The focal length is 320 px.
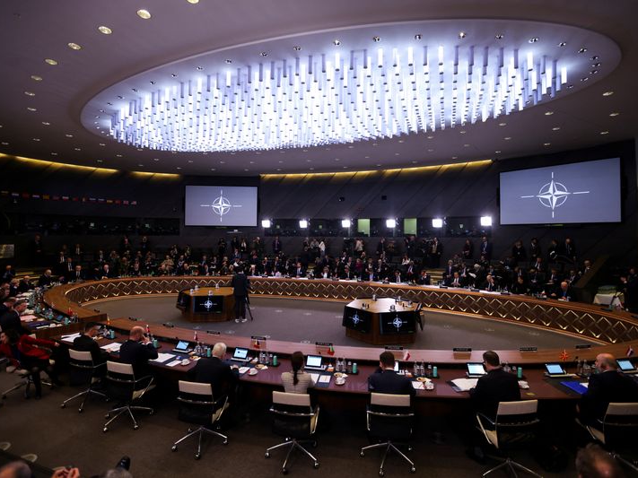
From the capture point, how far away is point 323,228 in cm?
1930

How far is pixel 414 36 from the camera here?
5220 millimetres

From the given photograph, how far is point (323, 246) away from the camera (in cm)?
1786

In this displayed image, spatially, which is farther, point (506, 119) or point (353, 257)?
point (353, 257)

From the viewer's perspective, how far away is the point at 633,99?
7578mm

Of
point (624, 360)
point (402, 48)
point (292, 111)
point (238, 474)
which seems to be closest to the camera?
point (238, 474)

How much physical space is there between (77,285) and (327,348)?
1066 cm

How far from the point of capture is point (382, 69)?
6.30 metres

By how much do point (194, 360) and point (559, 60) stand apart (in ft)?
26.7

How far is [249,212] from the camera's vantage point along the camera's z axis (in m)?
19.2

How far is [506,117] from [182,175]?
55.5ft

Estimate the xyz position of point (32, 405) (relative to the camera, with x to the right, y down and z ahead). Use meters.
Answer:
(-4.10, 2.39, 4.66)

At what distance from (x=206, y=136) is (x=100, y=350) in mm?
7644

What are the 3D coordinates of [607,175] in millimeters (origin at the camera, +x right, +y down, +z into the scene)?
(10249, -2266, 11388)

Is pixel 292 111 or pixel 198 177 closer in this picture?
pixel 292 111

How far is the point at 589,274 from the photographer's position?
1053 cm

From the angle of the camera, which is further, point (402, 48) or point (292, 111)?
point (292, 111)

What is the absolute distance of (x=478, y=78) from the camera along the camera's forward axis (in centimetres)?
655

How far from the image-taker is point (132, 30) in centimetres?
526

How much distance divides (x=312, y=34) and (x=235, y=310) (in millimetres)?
7794

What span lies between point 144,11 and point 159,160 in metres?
11.5

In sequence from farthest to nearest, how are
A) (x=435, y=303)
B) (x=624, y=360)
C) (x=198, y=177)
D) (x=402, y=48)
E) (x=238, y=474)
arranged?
(x=198, y=177)
(x=435, y=303)
(x=402, y=48)
(x=624, y=360)
(x=238, y=474)

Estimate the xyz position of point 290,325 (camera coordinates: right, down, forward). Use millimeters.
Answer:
(-826, 2475, 9274)
